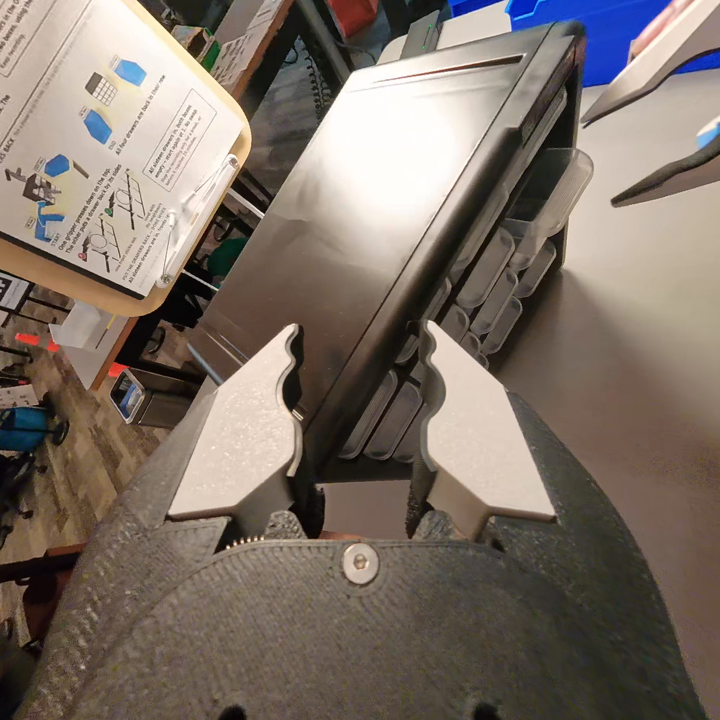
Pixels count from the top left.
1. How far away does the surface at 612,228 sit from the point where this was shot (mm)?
305
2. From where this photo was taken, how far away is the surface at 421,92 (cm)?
18
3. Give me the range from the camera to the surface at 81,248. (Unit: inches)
15
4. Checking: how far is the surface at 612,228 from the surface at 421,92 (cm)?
25
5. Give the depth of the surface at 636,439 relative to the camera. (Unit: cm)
25
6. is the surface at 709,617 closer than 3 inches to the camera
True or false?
False
